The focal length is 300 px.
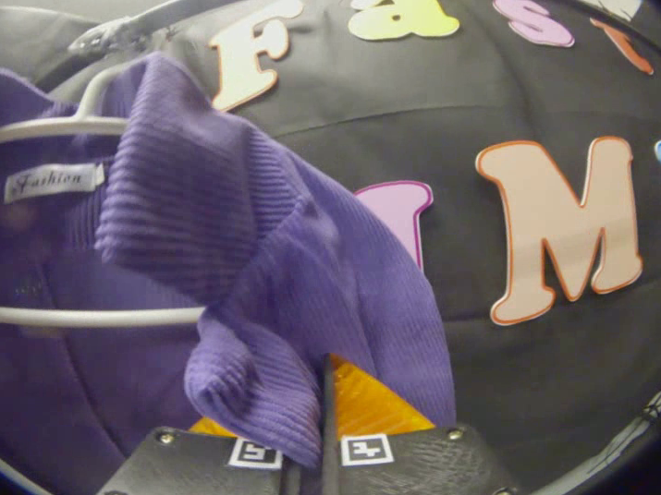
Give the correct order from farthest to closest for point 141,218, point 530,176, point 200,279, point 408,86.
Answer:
point 408,86 → point 530,176 → point 200,279 → point 141,218

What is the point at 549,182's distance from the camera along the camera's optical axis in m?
0.349

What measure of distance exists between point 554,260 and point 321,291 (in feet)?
1.384

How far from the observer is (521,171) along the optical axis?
1.175 ft

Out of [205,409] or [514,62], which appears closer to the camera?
[205,409]

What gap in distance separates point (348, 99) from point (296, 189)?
1.418 feet

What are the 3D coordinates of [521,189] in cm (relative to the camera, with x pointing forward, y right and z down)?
(36.2, 28.5, -9.2)

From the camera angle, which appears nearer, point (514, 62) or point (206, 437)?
point (206, 437)

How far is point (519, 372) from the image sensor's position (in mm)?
370

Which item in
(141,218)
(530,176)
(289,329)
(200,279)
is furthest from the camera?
(530,176)

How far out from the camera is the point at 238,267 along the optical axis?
0.319 ft

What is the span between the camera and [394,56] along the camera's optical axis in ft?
1.437

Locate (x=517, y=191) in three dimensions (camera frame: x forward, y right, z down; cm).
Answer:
(36.4, 27.7, -8.9)

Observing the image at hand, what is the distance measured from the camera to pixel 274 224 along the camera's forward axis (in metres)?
0.110

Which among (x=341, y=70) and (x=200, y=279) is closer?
(x=200, y=279)

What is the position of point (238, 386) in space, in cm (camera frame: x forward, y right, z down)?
(7.6, -2.7, 4.8)

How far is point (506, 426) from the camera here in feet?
1.187

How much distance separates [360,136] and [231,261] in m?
0.419

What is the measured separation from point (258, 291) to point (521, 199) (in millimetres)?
416

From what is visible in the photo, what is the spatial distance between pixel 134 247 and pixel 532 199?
468 millimetres

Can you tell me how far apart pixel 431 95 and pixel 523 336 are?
0.470 m

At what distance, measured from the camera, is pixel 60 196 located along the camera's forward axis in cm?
8.9

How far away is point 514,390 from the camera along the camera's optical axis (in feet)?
1.211
